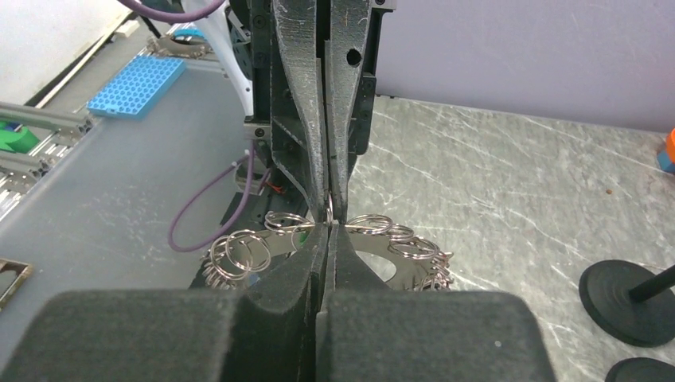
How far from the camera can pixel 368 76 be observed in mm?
200

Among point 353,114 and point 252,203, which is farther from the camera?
point 252,203

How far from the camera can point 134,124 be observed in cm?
70.5

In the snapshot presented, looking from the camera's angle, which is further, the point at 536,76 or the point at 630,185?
the point at 536,76

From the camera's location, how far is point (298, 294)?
7.3cm

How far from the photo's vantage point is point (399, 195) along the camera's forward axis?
568mm

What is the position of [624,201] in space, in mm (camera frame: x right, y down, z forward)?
(440, 20, 536)

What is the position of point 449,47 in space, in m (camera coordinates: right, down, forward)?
(0.196, -0.264, 0.639)

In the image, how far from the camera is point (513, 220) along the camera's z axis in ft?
1.729

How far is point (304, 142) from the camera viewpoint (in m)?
0.175

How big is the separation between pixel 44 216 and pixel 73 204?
0.155ft

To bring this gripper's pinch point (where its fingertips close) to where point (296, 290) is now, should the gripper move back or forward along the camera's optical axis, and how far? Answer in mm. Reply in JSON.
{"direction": "back", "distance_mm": 71}

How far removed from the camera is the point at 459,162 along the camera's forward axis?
23.68 inches

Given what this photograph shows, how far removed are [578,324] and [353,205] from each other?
341 millimetres

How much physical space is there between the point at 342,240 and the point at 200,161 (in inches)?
22.79

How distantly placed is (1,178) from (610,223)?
103.7 centimetres

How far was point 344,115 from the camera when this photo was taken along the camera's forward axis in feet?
0.528

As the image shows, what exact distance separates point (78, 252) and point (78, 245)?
0.014 meters

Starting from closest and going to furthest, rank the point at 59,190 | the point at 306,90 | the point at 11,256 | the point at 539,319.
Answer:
the point at 306,90 → the point at 539,319 → the point at 11,256 → the point at 59,190

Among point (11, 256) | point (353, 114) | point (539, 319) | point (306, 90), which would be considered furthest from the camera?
point (11, 256)

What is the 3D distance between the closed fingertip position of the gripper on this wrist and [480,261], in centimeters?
40.5

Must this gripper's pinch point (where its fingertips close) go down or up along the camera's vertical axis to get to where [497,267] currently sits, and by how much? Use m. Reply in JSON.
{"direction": "down", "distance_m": 0.092}

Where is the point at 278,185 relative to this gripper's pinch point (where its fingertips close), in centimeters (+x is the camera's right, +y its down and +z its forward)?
(-10.1, -2.4, 42.1)

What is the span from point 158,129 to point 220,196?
0.239 meters

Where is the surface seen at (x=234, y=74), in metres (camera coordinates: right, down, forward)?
(-0.147, -0.154, 0.462)

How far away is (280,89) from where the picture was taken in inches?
7.38

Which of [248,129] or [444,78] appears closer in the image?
[248,129]
